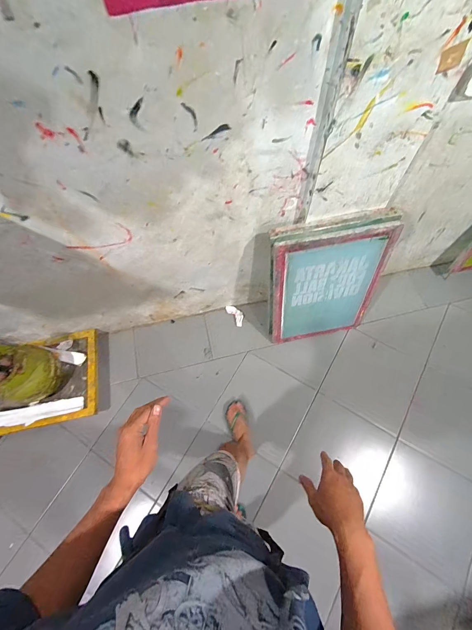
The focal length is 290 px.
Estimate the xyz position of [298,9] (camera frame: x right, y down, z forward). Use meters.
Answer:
(0.114, -0.560, 0.528)

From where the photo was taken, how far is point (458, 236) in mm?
1387

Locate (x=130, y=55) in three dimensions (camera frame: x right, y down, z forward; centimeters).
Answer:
(-19.8, -48.8, 54.1)

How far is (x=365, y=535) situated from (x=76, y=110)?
0.95 meters

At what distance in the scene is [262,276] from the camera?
1.42 metres

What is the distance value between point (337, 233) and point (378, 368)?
2.700 ft

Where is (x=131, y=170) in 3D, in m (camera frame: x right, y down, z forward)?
(-0.281, -0.388, 0.772)

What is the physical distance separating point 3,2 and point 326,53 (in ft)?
1.91

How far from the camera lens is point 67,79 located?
56.3cm

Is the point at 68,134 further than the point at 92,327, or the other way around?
the point at 92,327

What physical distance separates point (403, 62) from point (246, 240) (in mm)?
654

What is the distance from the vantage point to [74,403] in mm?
1371

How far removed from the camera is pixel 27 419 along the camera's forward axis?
4.441 feet

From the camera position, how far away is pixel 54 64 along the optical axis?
0.54m

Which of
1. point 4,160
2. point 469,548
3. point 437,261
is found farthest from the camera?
point 437,261

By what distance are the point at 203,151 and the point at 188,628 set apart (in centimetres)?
85.6

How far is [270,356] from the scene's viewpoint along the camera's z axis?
1.51 meters

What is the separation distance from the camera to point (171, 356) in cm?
156.2

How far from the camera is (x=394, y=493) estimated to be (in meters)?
1.44

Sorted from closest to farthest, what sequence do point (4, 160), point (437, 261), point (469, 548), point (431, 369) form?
point (4, 160), point (469, 548), point (437, 261), point (431, 369)

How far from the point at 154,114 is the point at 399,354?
144.3cm

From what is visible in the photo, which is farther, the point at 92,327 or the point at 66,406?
the point at 92,327

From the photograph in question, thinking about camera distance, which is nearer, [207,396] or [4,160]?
[4,160]
